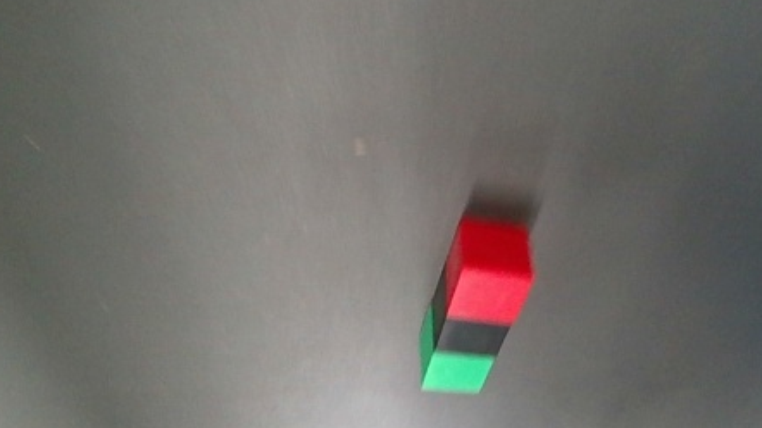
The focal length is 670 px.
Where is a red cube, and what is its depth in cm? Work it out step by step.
Position in the image: (488, 273)
Edge pixels: (483, 321), (495, 221)
Apparent size = √((495 − 483)² + (321 − 221)²) = 101 px
Real size ≈ 4.9 cm
Distance from the camera = focal length × real size ÷ apparent size = 670 × 4.9 ÷ 101 = 32.5 cm
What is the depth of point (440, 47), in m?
0.257
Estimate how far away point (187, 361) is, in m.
0.408
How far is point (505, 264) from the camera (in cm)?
30.9
